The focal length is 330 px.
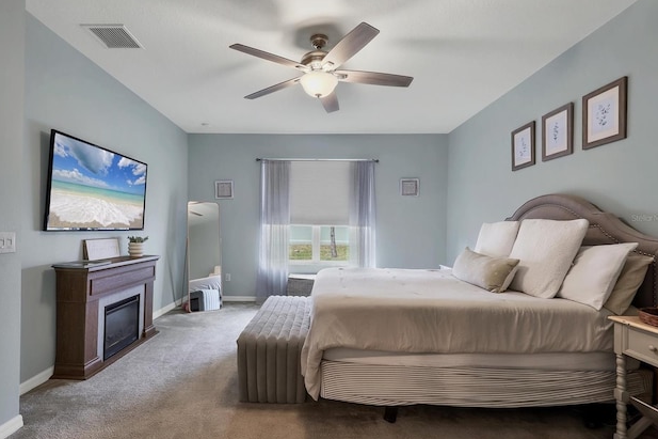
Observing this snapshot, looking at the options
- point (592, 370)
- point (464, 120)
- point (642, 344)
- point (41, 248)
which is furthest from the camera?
point (464, 120)

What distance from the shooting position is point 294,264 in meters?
5.22

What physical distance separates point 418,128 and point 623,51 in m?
2.81

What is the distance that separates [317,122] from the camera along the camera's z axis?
4591 millimetres

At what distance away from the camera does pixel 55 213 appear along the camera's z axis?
2.51 meters

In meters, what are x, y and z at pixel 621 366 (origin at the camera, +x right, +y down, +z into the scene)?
(1.58, 0.80, 1.78)

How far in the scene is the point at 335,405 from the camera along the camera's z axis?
2207 mm

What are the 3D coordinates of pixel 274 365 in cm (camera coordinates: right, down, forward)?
(-36, 97, 220)

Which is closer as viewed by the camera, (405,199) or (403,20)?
(403,20)

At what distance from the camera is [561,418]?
209 centimetres

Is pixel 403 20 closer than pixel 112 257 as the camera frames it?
Yes

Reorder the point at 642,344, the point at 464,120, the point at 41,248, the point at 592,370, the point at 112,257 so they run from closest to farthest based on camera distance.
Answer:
the point at 642,344
the point at 592,370
the point at 41,248
the point at 112,257
the point at 464,120

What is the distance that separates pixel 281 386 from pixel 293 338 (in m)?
0.32

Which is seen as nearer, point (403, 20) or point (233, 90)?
point (403, 20)

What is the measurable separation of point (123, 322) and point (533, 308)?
338cm

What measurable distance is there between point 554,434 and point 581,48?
2.69 meters

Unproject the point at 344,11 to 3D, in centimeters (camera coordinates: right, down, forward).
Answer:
(11, -140, 221)

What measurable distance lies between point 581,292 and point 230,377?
2.51 metres

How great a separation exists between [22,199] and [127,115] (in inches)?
62.8

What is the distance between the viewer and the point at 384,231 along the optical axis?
517 cm

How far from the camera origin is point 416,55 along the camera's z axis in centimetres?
275

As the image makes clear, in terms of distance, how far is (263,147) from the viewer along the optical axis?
5.17 meters

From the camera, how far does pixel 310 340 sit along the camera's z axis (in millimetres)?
1997
